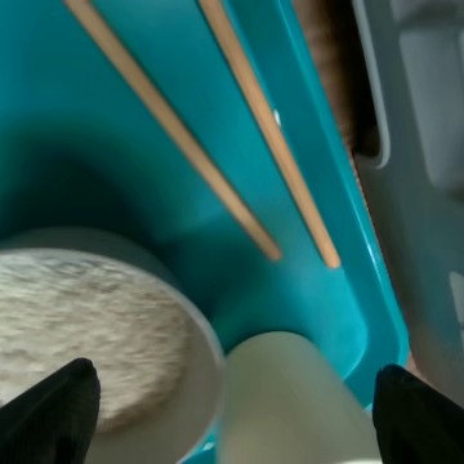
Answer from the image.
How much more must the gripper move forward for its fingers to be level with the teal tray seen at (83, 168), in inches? Approximately 3.4 inches.
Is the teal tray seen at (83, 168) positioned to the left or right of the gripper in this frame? Left, I think.
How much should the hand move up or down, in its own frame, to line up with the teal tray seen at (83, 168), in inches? It's 0.9 inches up.
